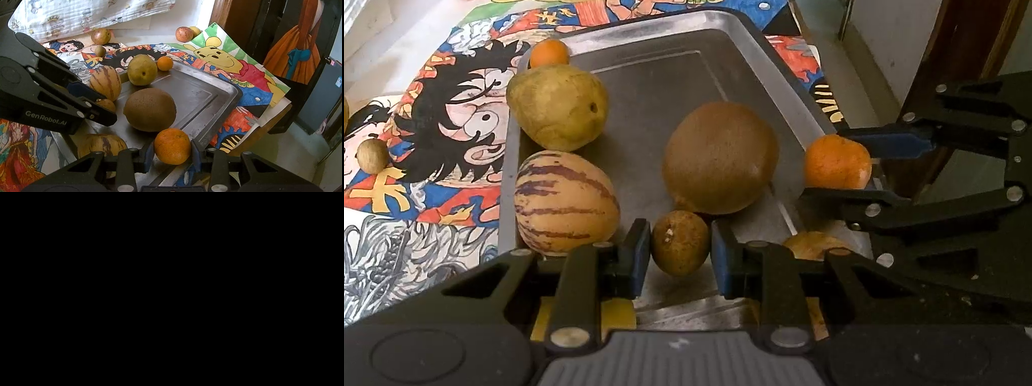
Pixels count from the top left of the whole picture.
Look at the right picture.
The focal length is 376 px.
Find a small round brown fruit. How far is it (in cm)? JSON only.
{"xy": [679, 243], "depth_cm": 13.9}
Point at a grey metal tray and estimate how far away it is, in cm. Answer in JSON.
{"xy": [676, 70], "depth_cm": 29.0}
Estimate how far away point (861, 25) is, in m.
1.43
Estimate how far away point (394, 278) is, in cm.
15.6
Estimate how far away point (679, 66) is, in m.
0.29
